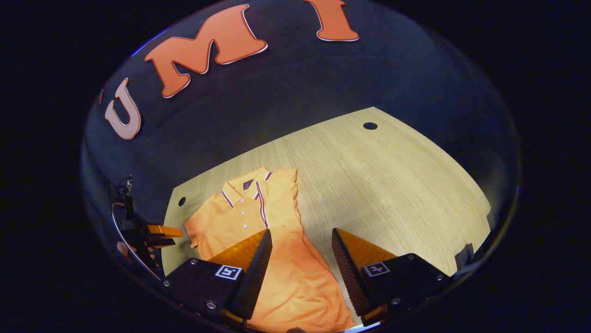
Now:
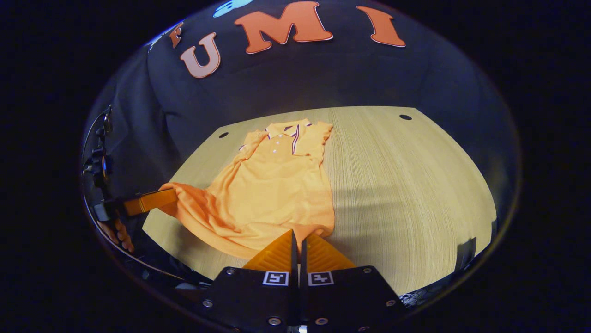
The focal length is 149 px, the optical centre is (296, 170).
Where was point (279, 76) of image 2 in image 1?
[212, 116]
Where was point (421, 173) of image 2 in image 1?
[414, 210]
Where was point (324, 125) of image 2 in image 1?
[287, 173]
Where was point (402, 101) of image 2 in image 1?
[360, 104]
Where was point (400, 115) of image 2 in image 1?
[363, 125]
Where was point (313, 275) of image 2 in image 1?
on the gripper
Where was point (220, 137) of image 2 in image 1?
[179, 204]
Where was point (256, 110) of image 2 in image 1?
[202, 161]
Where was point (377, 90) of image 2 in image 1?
[332, 101]
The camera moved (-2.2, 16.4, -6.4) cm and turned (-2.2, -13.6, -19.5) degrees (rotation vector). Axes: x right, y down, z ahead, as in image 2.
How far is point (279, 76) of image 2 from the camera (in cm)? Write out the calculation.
In image 1: (212, 116)
Lens distortion: too large to triangulate
Depth ≈ 49.2 cm
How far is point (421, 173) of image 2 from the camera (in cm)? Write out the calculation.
In image 1: (414, 210)
Lens distortion: too large to triangulate
Depth ≈ 23.8 cm
